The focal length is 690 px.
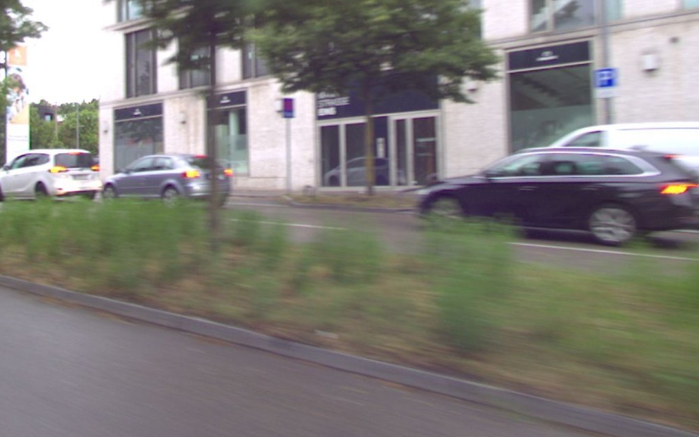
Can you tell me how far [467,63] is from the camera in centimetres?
1627

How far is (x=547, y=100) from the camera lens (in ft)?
77.4

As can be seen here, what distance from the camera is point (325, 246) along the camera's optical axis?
28.2ft

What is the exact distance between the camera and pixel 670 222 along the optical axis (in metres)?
10.3

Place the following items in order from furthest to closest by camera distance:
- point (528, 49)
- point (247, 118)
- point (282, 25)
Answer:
1. point (247, 118)
2. point (528, 49)
3. point (282, 25)

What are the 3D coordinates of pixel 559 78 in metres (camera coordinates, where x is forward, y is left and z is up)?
(24.72, -7.29, 4.78)

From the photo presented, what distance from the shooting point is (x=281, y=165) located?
2769cm

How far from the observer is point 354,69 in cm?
1644

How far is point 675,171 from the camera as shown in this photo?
10.5 m

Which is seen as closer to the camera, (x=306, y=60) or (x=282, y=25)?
(x=282, y=25)

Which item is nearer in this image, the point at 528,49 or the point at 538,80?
the point at 528,49

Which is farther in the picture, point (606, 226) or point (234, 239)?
point (606, 226)

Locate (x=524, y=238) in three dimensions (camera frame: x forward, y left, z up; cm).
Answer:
(610, -146, -15)

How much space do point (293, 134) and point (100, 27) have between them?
48.1 ft

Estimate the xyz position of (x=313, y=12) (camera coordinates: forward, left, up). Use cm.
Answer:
(837, 45, 250)

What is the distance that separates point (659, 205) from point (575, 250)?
4405 millimetres

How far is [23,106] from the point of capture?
45.2m

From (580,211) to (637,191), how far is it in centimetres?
82

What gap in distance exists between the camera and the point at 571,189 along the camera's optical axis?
11028 mm

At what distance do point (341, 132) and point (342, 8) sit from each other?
2214cm

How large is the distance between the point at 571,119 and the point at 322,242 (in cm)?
1556

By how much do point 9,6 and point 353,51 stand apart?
8283 mm

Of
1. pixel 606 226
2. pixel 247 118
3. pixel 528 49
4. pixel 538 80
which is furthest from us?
pixel 247 118
